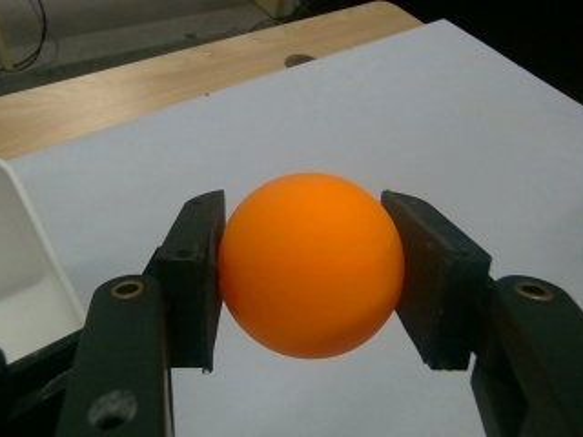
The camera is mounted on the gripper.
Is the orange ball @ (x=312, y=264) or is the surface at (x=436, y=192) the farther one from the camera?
surface at (x=436, y=192)

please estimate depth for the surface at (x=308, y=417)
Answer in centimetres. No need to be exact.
22

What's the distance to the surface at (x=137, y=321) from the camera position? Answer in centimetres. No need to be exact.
6

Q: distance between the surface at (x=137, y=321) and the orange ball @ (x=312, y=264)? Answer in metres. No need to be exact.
0.03

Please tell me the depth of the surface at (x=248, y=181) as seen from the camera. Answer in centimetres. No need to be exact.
32

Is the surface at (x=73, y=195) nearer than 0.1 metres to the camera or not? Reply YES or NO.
NO

